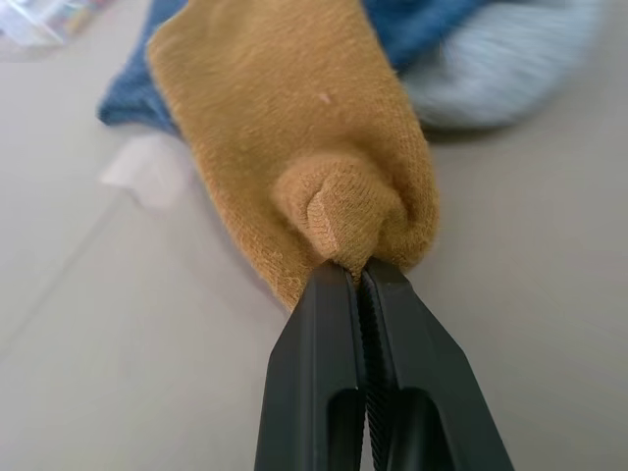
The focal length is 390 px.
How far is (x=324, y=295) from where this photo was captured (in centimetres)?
7.3

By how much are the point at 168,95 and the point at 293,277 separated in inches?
3.48

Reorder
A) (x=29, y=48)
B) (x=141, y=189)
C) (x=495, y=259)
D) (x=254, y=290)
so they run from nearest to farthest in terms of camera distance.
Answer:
(x=495, y=259), (x=254, y=290), (x=141, y=189), (x=29, y=48)

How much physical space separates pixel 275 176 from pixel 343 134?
0.02m

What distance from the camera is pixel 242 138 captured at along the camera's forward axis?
12.3 cm

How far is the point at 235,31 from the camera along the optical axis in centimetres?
14.1

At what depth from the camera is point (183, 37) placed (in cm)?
14.7

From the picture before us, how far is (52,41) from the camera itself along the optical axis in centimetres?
36.9

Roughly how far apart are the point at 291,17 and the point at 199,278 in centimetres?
9.1

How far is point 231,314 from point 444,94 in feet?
0.30

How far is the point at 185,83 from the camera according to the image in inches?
5.47

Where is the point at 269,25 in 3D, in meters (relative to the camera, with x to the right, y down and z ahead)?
(-0.016, -0.072, 0.130)

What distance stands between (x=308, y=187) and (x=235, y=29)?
8.1 cm

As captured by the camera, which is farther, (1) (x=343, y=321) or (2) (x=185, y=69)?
(2) (x=185, y=69)

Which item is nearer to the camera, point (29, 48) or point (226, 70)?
point (226, 70)

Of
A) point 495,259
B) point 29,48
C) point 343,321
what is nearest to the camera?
point 343,321

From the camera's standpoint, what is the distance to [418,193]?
0.10 meters

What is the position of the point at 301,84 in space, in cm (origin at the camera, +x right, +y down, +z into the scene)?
(-0.4, -4.7, 11.8)

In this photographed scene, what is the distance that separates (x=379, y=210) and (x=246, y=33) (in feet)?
0.29

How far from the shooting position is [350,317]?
0.226 ft

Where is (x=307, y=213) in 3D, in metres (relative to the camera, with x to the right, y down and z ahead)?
(-0.002, -0.006, 0.097)

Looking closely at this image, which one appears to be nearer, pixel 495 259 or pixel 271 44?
pixel 495 259

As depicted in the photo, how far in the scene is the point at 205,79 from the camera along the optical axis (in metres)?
0.14
